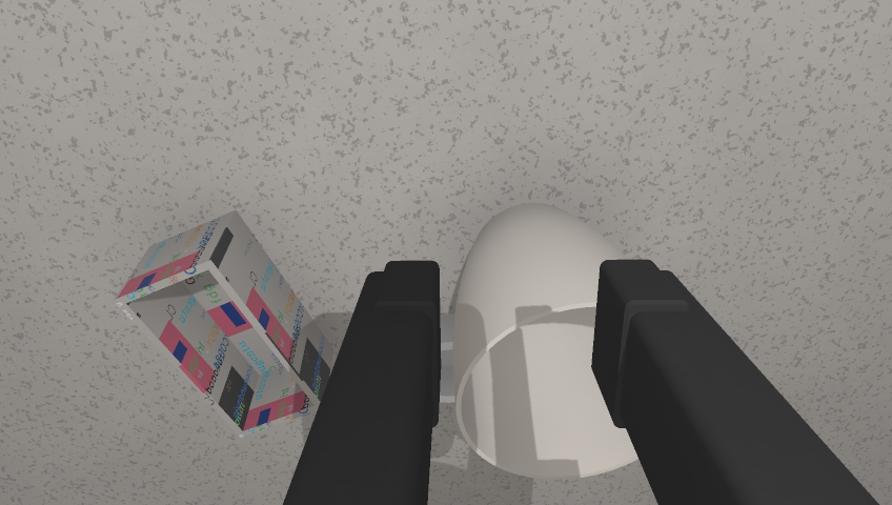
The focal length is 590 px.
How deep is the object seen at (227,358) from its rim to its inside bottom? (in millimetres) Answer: 39 mm
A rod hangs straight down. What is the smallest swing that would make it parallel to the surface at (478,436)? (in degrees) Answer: 1°
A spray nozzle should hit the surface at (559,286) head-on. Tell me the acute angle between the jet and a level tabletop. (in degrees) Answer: 1°
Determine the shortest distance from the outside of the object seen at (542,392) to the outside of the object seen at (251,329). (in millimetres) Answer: 76 mm
